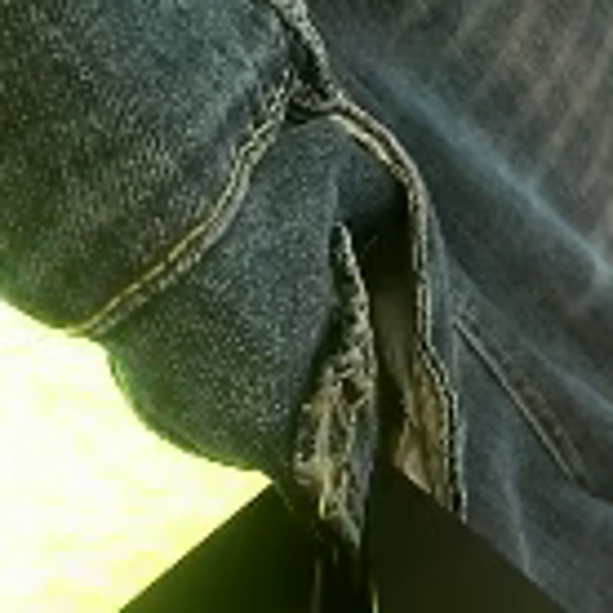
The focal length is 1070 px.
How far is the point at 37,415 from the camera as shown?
273 mm

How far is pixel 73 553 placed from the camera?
27.9 cm

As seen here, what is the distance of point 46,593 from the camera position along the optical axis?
27.5 cm

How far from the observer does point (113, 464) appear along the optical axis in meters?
0.29

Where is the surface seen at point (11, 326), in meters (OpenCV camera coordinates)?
(-0.074, 0.005, 0.268)

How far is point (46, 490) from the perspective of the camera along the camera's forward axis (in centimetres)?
27.5

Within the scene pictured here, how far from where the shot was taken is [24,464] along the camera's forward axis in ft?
0.89

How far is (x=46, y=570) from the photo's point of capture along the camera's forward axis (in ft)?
0.90

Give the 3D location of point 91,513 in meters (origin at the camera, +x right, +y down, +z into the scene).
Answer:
(-0.057, 0.055, 0.282)

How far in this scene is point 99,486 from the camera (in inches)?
11.16

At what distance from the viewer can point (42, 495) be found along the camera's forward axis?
0.27m
